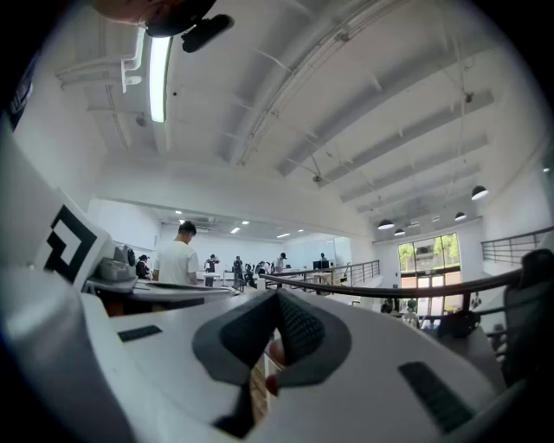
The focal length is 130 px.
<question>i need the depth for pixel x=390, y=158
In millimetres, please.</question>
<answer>2696</answer>
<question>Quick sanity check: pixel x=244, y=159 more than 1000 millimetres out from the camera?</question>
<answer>yes</answer>
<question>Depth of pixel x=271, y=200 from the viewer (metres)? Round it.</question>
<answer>3.06</answer>
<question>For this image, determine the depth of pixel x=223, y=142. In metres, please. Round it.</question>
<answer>2.23</answer>
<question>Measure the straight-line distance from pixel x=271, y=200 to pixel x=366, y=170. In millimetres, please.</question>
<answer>2988</answer>
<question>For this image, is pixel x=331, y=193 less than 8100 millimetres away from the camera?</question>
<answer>yes</answer>
